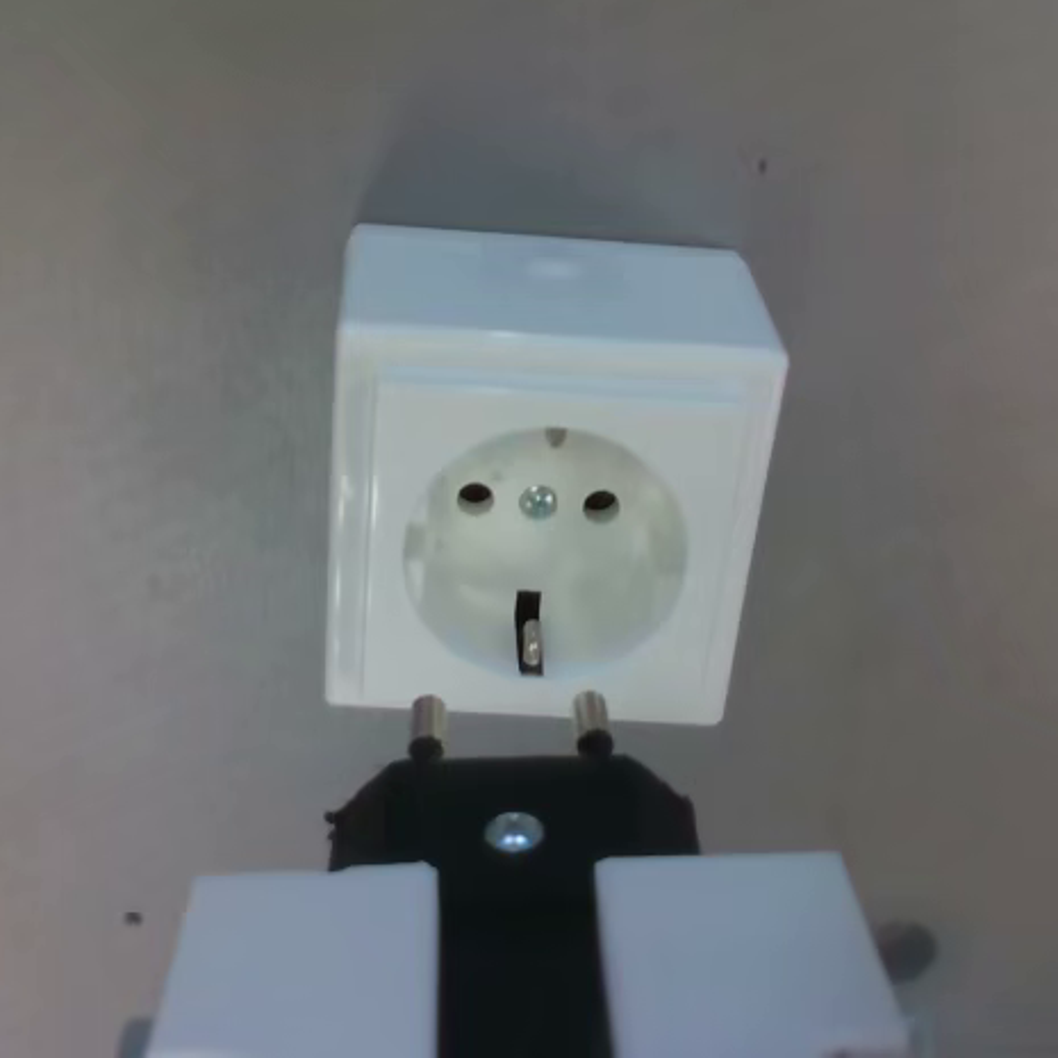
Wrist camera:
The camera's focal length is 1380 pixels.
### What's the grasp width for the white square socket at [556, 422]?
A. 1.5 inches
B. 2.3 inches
B. 2.3 inches

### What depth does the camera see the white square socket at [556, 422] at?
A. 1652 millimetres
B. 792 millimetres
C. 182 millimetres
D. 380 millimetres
C. 182 millimetres

